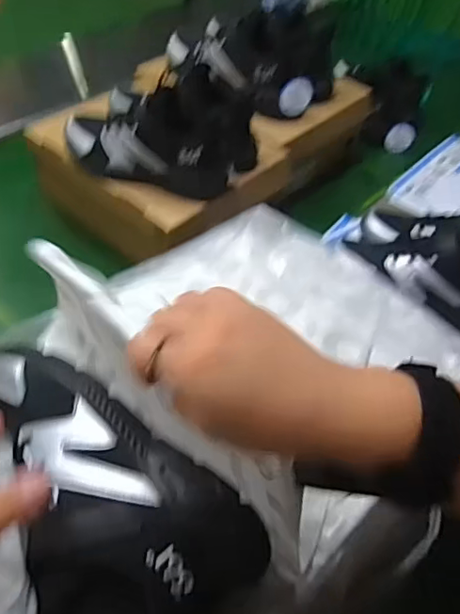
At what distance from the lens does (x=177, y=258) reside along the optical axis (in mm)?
604

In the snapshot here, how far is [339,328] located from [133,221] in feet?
0.93

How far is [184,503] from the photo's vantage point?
1.185 feet

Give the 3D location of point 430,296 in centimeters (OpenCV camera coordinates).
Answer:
(23.4, -1.4, 67.3)

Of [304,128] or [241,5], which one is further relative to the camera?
[241,5]

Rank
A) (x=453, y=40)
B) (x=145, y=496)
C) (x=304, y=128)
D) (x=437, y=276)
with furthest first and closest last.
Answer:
(x=453, y=40), (x=304, y=128), (x=437, y=276), (x=145, y=496)

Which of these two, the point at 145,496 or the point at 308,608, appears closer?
the point at 145,496

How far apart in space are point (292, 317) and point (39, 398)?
0.28 meters

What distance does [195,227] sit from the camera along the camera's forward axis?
0.67 m

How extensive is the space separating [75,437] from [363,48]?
4.284 feet

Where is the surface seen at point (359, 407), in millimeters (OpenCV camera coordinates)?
(59, 46, 262)

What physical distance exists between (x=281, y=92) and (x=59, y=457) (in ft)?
2.02

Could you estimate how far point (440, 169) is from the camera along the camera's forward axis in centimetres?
92.0

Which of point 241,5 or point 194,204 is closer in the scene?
point 194,204

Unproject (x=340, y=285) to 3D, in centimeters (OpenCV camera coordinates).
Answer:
(11.5, -2.3, 59.7)

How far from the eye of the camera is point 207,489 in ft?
1.21

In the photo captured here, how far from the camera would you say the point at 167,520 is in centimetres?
35.4

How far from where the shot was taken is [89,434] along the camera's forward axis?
1.249 feet

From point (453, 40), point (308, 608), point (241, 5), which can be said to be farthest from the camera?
point (241, 5)

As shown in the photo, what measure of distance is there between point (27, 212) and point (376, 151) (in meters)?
0.63

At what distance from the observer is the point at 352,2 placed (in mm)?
1316

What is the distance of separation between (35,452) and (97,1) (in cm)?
224.0

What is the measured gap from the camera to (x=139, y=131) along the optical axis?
2.117 feet
